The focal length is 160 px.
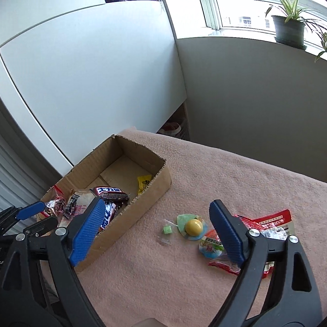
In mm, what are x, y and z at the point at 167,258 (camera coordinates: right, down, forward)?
(7, 144, 203)

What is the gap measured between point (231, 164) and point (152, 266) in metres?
0.231

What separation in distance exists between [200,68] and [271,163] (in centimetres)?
62.4

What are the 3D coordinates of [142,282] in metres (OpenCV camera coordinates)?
(-0.029, 0.179, 0.181)

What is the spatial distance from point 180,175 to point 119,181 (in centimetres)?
12.6

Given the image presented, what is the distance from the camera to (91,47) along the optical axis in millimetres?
276

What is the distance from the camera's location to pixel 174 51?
552 millimetres

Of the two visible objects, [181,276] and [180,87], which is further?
[180,87]

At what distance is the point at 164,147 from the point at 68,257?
31.7cm

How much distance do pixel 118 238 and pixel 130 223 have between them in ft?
0.117

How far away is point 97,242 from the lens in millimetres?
189

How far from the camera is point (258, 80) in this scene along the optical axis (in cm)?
47.5

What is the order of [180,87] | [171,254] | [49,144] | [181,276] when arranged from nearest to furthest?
[181,276]
[171,254]
[49,144]
[180,87]

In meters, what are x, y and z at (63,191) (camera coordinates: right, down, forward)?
(-0.219, 0.064, 0.288)

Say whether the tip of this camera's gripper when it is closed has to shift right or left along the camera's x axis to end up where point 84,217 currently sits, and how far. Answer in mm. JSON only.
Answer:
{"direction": "left", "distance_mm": 44}

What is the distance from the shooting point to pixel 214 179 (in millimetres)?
274

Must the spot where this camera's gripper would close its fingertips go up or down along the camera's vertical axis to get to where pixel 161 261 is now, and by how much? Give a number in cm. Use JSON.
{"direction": "down", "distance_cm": 11.6}

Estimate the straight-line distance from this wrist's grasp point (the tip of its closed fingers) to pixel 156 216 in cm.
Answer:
13.6

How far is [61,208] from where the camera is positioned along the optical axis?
0.808ft

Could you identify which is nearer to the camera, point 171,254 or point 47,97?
point 171,254

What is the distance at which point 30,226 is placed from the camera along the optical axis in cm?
13.2

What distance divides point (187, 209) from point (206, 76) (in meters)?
0.602

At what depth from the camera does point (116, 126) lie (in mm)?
441

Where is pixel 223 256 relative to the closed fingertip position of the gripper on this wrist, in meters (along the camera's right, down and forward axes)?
(0.088, 0.093, 0.040)

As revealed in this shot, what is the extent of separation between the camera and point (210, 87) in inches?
24.69

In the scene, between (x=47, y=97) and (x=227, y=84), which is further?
(x=227, y=84)

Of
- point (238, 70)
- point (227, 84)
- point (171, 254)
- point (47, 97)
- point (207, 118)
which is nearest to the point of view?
point (171, 254)
